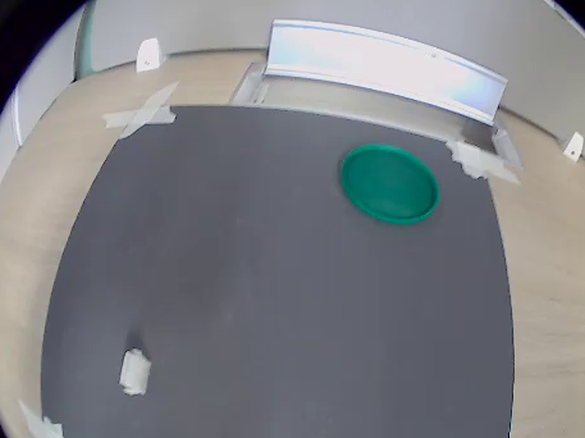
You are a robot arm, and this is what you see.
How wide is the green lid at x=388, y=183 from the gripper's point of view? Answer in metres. approximately 0.088 metres
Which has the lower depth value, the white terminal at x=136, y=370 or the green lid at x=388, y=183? the white terminal
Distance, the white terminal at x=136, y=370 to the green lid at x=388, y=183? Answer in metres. approximately 0.249 metres
